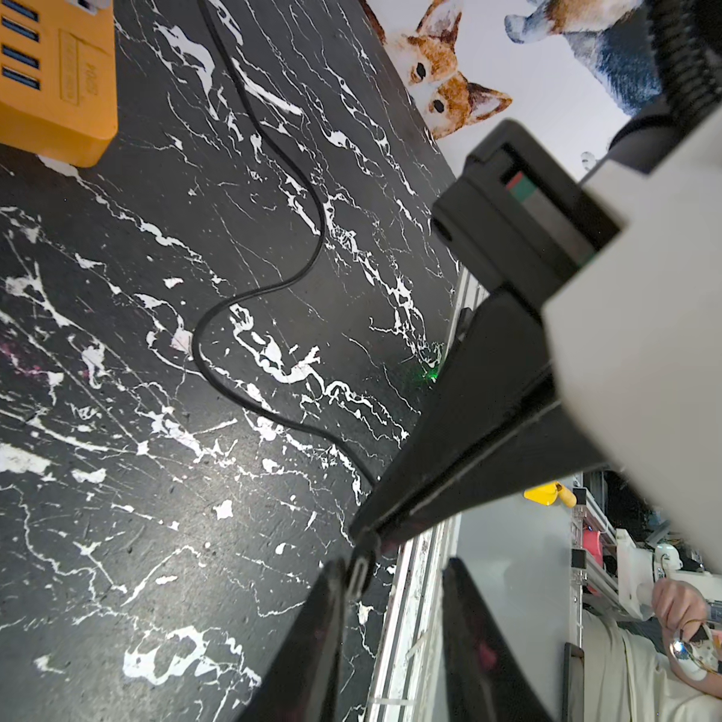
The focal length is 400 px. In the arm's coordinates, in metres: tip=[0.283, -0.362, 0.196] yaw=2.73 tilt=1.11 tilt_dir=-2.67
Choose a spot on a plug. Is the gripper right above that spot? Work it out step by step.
Plug: pixel (363, 571)
Spot straight below the gripper: (110, 529)
Error right in the image ≈ 0.007 m
Error up in the image ≈ -0.001 m
Image right, in the arm's axes = (cos(yaw), sin(yaw)) = (cos(2.73), sin(2.73)) = (-0.916, 0.400)
Image up, in the arm's axes = (-sin(yaw), cos(yaw)) = (-0.400, -0.916)
Move = error right · image right + error up · image up = 0.007 · (-0.916, 0.400) + (-0.001) · (-0.400, -0.916) = (-0.006, 0.004) m
Goal = tip + move = (0.283, -0.362) + (-0.006, 0.004) = (0.277, -0.358) m
Length of the move = √((-0.006)² + 0.004²) = 0.007 m
Lined up (within 0.02 m)? 0.007 < 0.02, so yes
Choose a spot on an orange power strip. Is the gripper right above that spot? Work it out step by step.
Orange power strip: pixel (44, 74)
Spot straight below the gripper: (110, 529)
Error right in the image ≈ -0.070 m
Error up in the image ≈ 0.188 m
Image right, in the arm's axes = (cos(yaw), sin(yaw)) = (cos(2.73), sin(2.73)) = (-0.916, 0.400)
Image up, in the arm's axes = (-sin(yaw), cos(yaw)) = (-0.400, -0.916)
Move = error right · image right + error up · image up = -0.070 · (-0.916, 0.400) + 0.188 · (-0.400, -0.916) = (-0.011, -0.200) m
Goal = tip + move = (0.283, -0.362) + (-0.011, -0.200) = (0.272, -0.562) m
Length of the move = √((-0.011)² + (-0.200)²) = 0.200 m
Lined up (within 0.02 m)? 0.200 ≥ 0.02, so no
